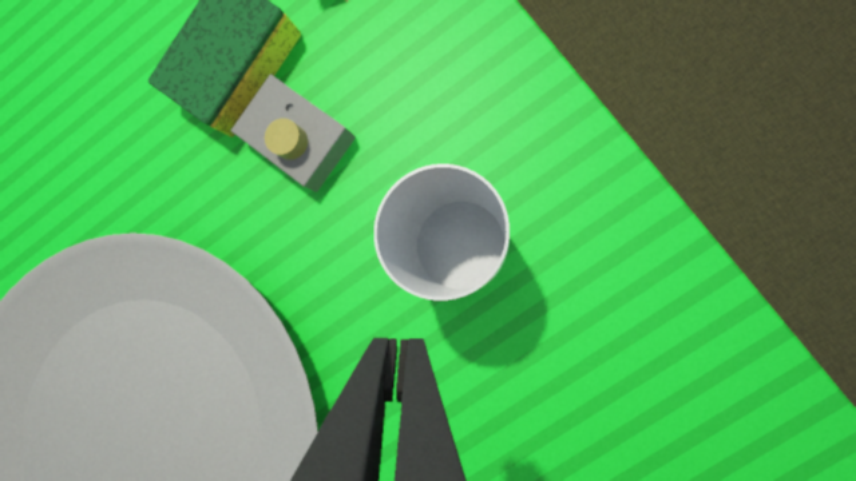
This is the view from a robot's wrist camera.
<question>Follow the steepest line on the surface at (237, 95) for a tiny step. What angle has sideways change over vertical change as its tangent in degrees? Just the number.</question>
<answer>1</answer>
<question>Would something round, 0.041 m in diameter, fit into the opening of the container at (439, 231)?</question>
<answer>Yep.</answer>
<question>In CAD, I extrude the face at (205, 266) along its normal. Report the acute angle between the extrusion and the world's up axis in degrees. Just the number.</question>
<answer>23</answer>
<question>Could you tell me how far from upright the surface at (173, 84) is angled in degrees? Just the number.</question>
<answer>90</answer>
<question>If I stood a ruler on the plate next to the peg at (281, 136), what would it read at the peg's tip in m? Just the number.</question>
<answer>0.012</answer>
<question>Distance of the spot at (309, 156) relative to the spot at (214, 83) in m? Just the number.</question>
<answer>0.077</answer>
